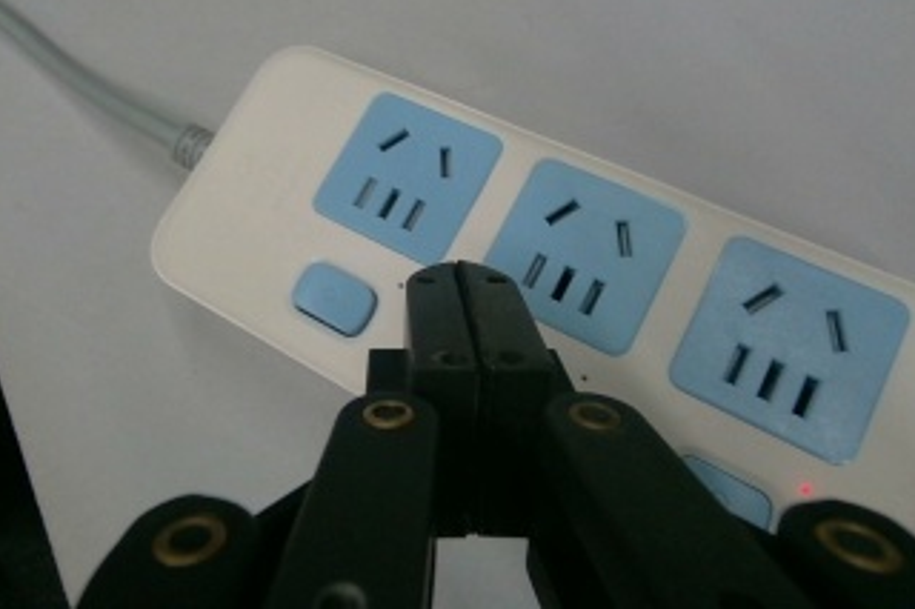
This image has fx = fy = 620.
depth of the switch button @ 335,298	5.4 inches
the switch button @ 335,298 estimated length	0.7 inches
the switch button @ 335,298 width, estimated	0.5 inches
